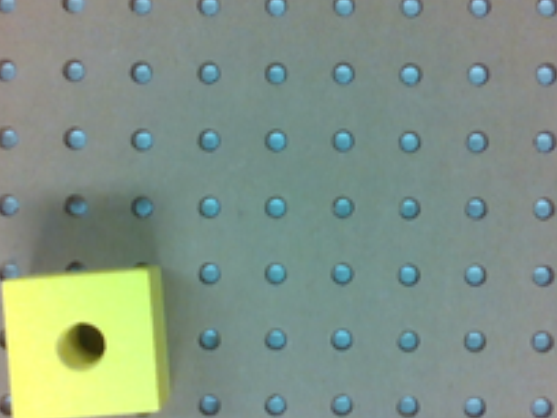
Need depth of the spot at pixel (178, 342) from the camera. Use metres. 0.31
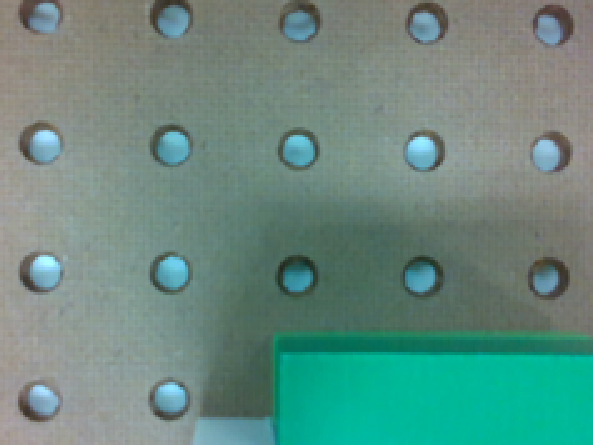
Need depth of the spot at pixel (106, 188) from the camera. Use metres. 0.15
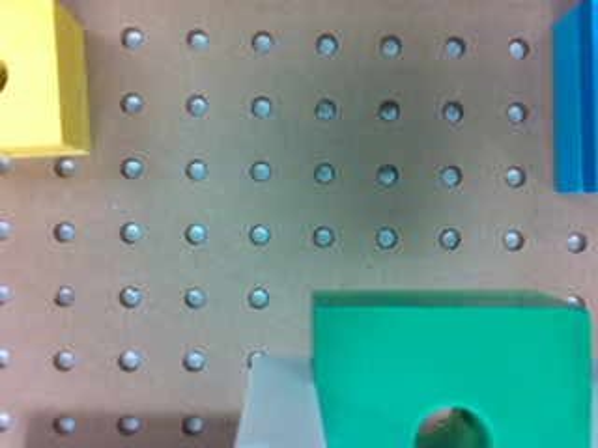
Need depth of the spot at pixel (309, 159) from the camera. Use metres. 0.22
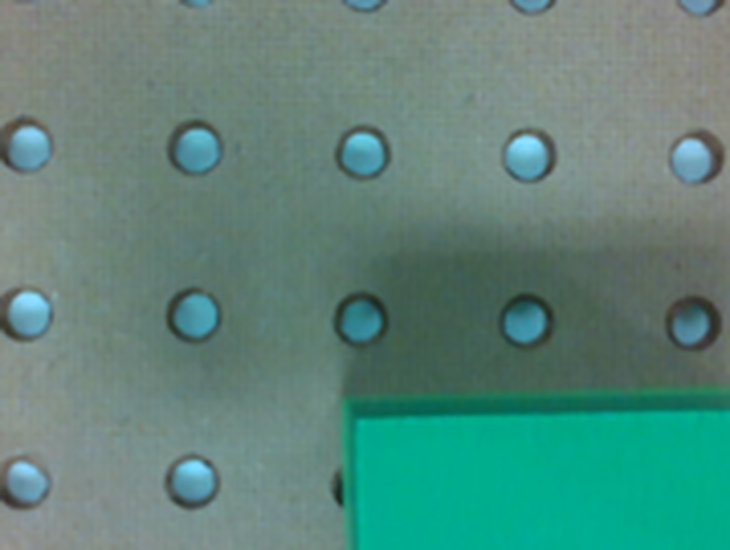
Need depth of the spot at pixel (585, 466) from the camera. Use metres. 0.16
